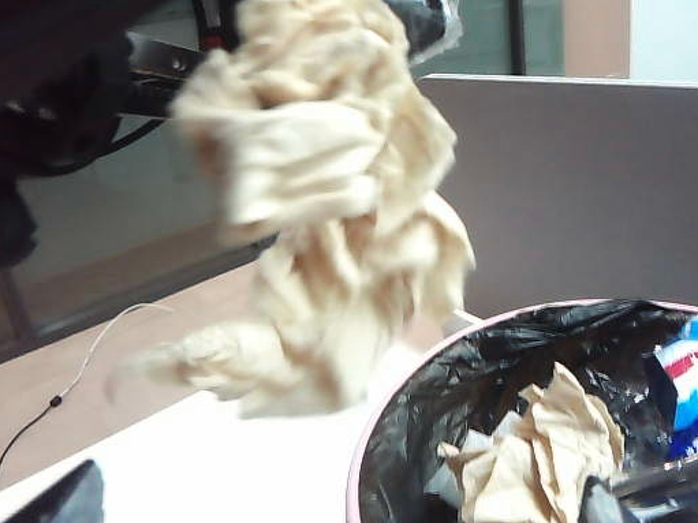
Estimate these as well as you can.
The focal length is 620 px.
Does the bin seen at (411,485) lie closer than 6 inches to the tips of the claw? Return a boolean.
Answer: false
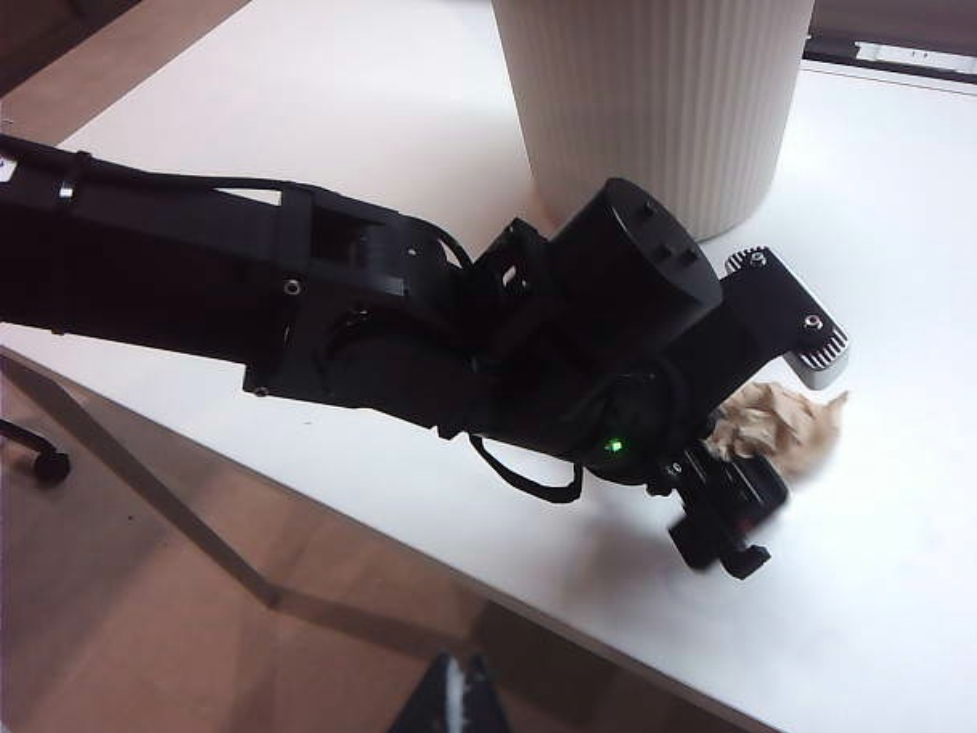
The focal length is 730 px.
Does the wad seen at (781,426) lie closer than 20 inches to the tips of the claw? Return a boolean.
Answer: true
